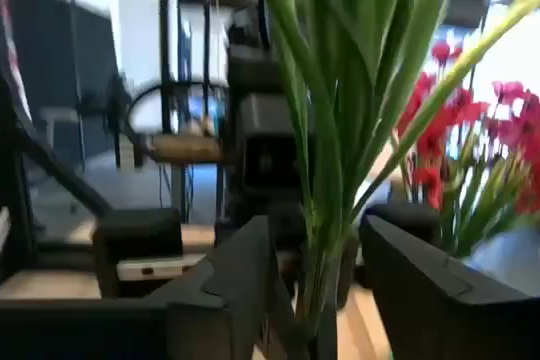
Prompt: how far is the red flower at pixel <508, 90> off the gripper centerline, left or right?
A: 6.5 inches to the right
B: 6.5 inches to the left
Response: A

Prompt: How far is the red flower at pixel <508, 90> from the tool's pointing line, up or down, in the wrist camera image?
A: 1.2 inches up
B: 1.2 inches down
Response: A

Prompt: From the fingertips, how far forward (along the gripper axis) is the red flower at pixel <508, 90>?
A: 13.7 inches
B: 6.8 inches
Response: B

